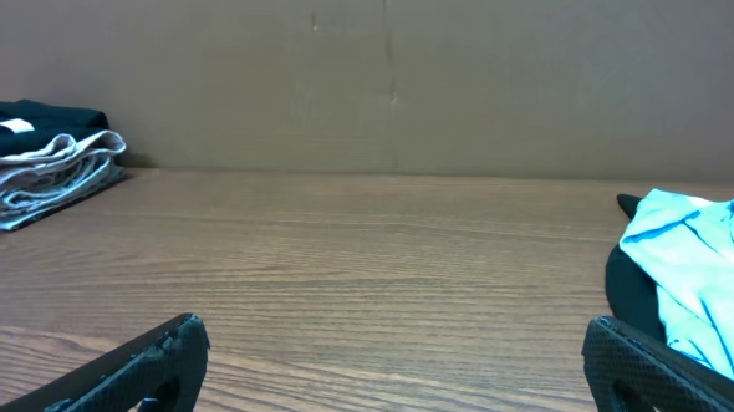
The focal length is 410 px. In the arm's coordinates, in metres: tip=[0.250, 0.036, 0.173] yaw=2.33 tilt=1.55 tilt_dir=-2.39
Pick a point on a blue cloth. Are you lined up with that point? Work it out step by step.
Blue cloth: pixel (714, 248)
Spot straight below the gripper: below the picture
Offset right in the picture ≈ 0.310 m
Offset up in the picture ≈ 0.263 m
Picture right, in the arm's axes = (cos(yaw), sin(yaw)) = (cos(2.33), sin(2.33)) = (-0.688, 0.725)
Picture up, in the arm's axes = (-sin(yaw), cos(yaw)) = (-0.725, -0.688)
Move = offset right × picture right + offset up × picture up = 0.310 × (-0.688, 0.725) + 0.263 × (-0.725, -0.688) = (-0.404, 0.044) m
New position = tip + move = (0.250, 0.036) + (-0.404, 0.044) = (-0.154, 0.080) m
Length of the move = √((-0.404)² + 0.044²) = 0.406 m
Lined up (within 0.02 m)? 0.406 ≥ 0.02, so no
